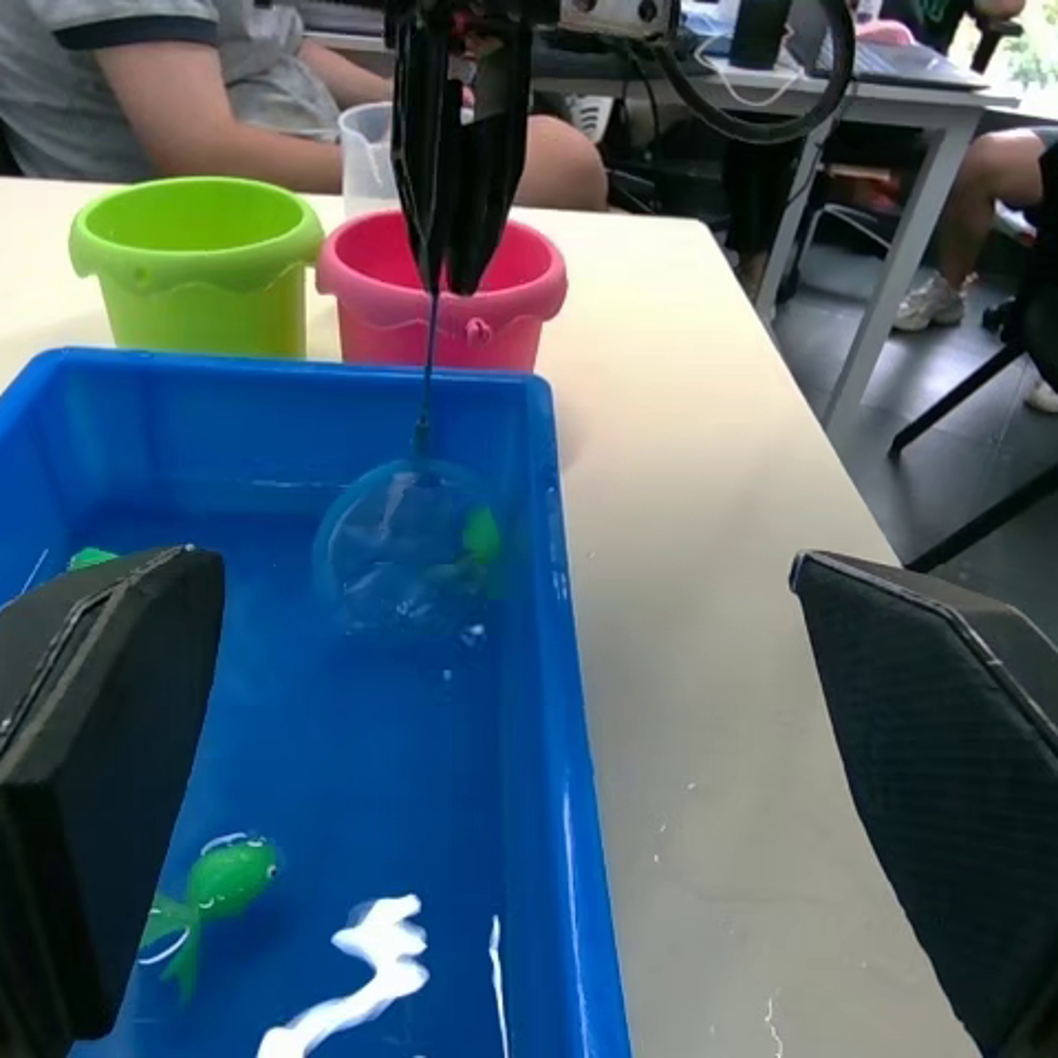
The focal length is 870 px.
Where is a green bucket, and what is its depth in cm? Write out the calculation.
Location: (197, 258)
Edge pixels: (72, 253), (304, 274)
Size in the image = √((304 - 72)² + (274 - 253)²) = 233 px
Physical size ≈ 10.7 cm
Depth = focal length × physical size / size in the image = 870 × 10.7 / 233 = 40.0 cm
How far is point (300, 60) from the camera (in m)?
1.045
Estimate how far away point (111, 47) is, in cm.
83.9
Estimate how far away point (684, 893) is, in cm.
24.4
